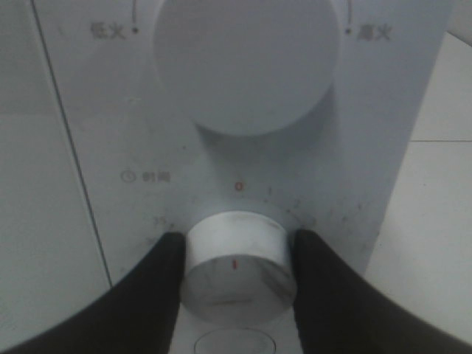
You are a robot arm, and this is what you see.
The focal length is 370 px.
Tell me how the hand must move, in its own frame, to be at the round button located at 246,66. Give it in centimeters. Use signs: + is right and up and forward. (0.2, 6.4, -2.4)
